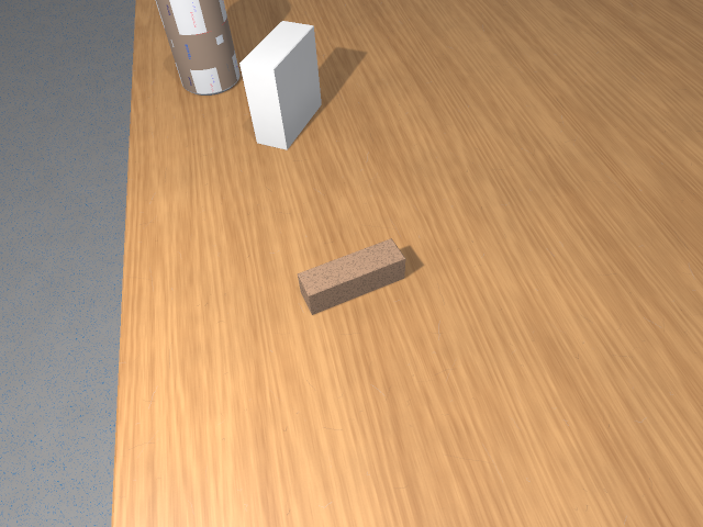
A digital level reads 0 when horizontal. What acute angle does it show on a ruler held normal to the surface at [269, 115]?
0°
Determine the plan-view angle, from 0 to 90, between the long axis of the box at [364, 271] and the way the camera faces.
68°
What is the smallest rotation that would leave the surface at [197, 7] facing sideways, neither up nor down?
0°
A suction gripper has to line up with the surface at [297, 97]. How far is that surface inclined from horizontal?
90°
